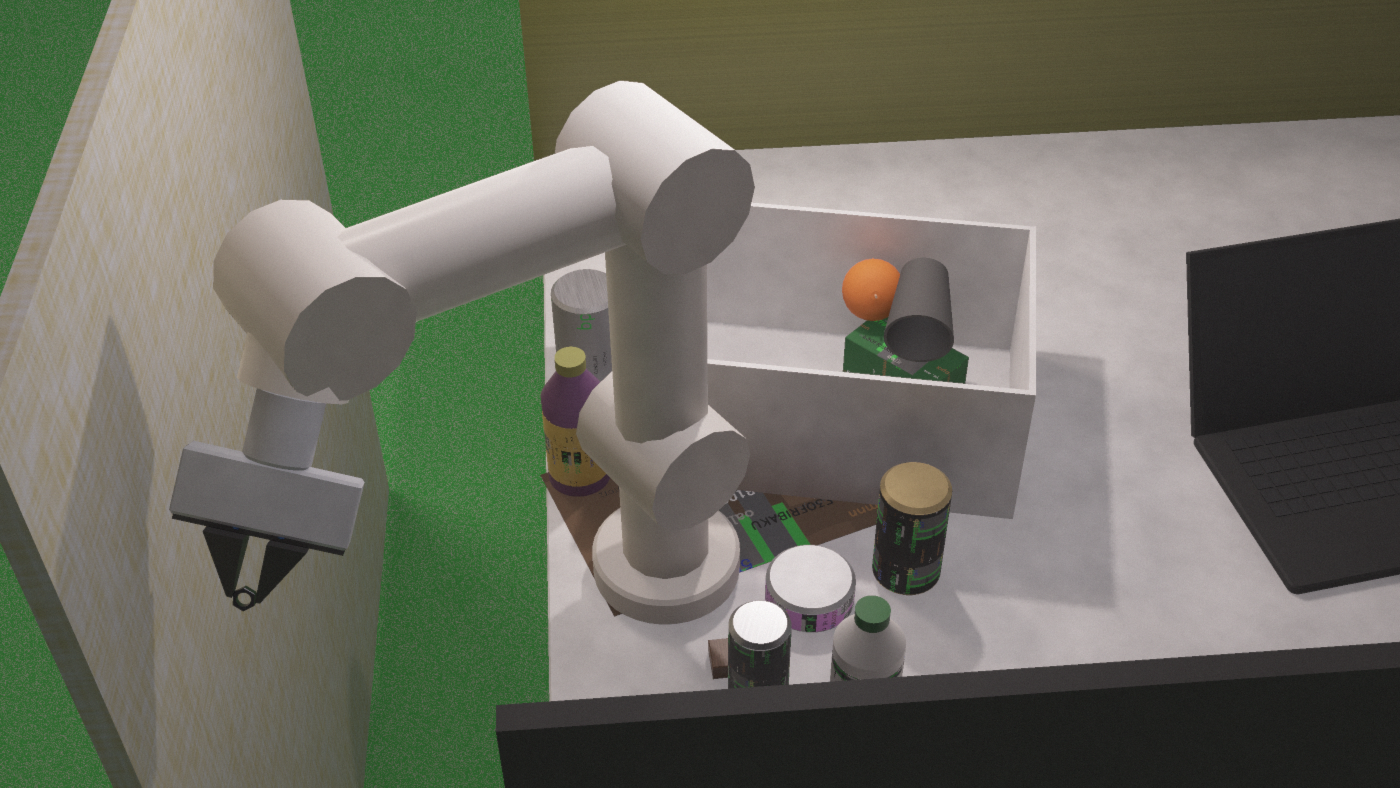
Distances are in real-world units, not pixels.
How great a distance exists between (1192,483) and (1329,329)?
0.729ft

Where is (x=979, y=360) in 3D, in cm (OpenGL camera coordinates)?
(30.9, 3.7, -177.0)

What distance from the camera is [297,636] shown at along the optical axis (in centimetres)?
172.8

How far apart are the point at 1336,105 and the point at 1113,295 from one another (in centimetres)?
50.9

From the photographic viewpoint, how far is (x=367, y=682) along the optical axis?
7.105 ft

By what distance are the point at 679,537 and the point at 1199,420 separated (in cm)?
58.3

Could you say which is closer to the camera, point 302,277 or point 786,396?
point 302,277

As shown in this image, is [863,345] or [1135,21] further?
[1135,21]

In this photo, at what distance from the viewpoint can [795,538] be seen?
5.198 ft

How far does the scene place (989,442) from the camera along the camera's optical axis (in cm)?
153.4

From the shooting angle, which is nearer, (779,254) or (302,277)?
(302,277)

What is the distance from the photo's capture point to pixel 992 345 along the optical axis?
70.16 inches

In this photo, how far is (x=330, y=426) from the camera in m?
2.003

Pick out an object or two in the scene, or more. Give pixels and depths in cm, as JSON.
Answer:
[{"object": "bottle", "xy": [562, 426], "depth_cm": 156.2}]

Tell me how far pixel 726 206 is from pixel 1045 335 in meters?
0.696

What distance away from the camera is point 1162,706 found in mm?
1028

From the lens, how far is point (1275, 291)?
164.3 cm

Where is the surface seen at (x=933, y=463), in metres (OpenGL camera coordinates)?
(0.228, -0.068, -1.565)
